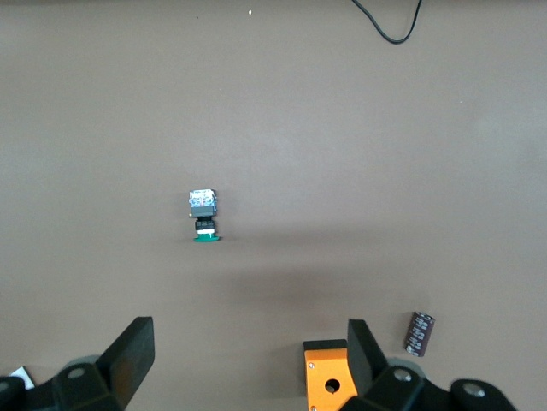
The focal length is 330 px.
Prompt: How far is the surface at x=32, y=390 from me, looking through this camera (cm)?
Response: 10.7cm.

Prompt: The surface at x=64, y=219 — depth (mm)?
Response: Looks like 519mm.

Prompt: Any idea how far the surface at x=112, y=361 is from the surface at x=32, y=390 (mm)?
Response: The distance is about 24mm.

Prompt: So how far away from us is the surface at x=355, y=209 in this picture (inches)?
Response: Depth: 20.4in.

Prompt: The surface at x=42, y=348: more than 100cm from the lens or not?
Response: No.

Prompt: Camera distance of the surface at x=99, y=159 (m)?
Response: 0.512m from the camera.

